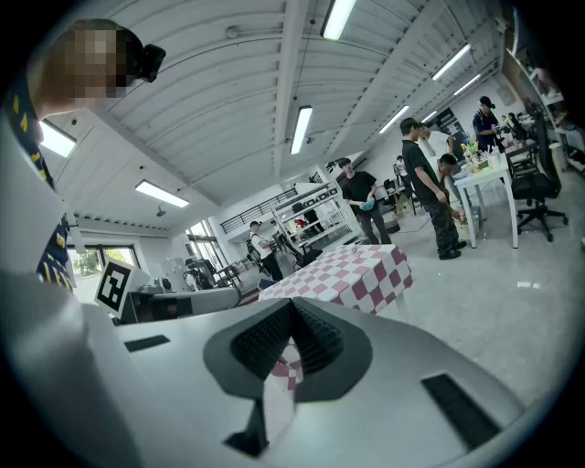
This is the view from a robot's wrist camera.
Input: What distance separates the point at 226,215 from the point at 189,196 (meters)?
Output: 2.87m.
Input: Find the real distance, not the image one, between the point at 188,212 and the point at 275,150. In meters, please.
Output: 2.85m.
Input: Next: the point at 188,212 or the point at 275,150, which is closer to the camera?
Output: The point at 275,150.
